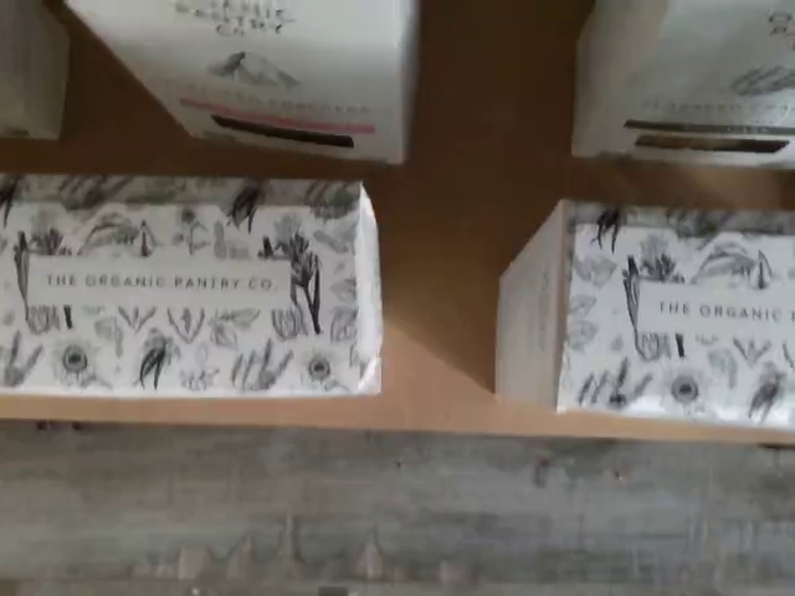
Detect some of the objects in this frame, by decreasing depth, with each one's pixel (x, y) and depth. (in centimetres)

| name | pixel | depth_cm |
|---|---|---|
| white cardboard box | [34, 46] | 38.1 |
| white cardboard box | [698, 81] | 30.7 |
| white cardboard box | [326, 77] | 29.9 |
| white patterned box | [111, 286] | 21.9 |
| white patterned box | [636, 312] | 21.6 |

